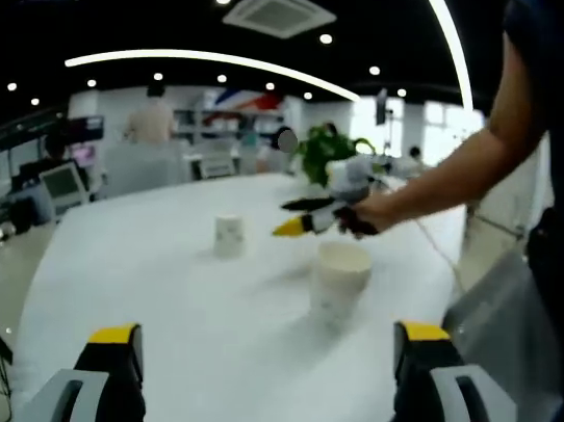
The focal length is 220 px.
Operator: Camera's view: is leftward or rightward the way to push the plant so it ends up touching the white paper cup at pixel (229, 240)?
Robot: Leftward
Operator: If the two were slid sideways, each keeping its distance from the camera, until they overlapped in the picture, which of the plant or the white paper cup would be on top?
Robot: The white paper cup
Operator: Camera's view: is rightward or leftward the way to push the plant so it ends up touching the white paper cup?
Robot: Leftward
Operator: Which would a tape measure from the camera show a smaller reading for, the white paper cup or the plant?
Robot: The white paper cup
